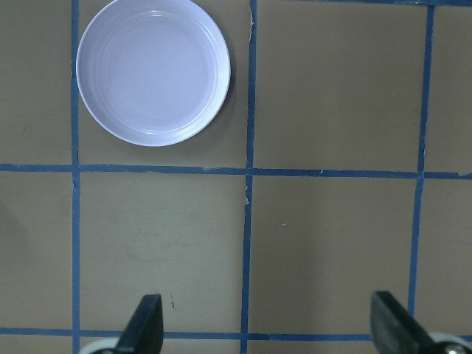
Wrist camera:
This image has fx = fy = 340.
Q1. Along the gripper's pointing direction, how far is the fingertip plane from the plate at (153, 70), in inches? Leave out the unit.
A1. 12.9

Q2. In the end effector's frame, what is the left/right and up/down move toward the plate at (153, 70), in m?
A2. 0.131 left, then 0.169 up

